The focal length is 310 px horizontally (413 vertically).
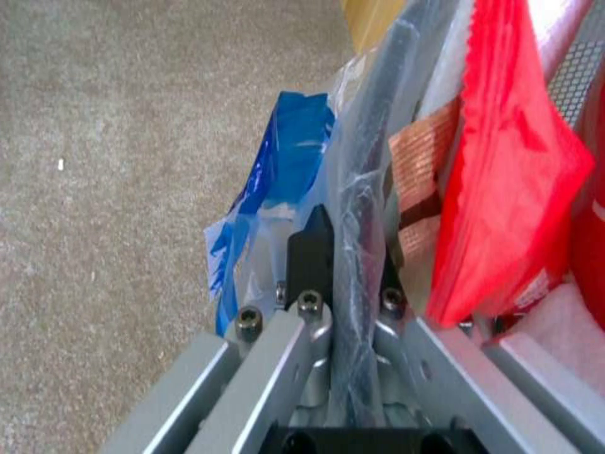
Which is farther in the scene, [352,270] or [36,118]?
[36,118]

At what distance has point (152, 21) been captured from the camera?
1.523 feet

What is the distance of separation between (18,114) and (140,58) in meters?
0.15

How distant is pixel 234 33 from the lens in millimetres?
495

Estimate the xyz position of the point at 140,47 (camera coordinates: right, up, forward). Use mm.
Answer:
(-234, 199, 444)

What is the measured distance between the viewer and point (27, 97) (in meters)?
0.38

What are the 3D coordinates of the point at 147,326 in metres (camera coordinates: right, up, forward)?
(-0.166, -0.079, 0.330)

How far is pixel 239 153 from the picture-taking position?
42.6cm

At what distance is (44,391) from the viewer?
0.29 meters

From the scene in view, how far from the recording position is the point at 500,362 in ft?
0.26

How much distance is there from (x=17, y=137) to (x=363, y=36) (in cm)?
50.3

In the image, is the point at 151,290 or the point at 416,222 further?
the point at 151,290

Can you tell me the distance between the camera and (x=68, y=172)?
36.2cm

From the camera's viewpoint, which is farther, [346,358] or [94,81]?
[94,81]

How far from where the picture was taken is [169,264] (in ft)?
1.17

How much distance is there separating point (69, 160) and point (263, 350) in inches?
15.86
